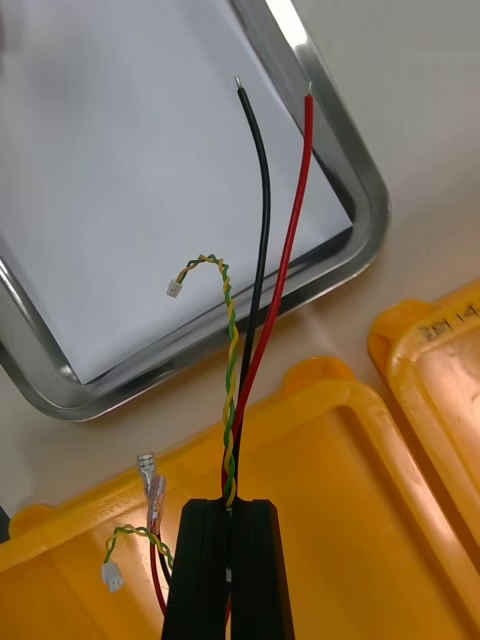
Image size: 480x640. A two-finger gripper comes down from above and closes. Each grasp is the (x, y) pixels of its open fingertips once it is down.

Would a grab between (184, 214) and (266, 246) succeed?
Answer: No

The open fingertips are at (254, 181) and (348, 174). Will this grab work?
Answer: Yes

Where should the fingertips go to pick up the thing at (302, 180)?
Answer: [[277, 174], [324, 180]]

